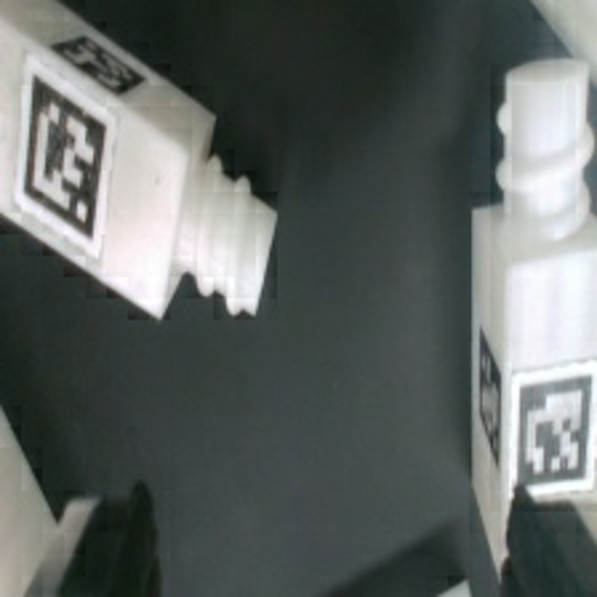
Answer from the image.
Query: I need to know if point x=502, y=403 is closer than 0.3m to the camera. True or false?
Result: True
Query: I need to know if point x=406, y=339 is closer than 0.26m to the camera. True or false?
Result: True
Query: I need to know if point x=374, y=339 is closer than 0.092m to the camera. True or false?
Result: False
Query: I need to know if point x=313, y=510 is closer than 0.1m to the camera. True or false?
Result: False
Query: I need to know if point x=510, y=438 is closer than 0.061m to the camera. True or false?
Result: False
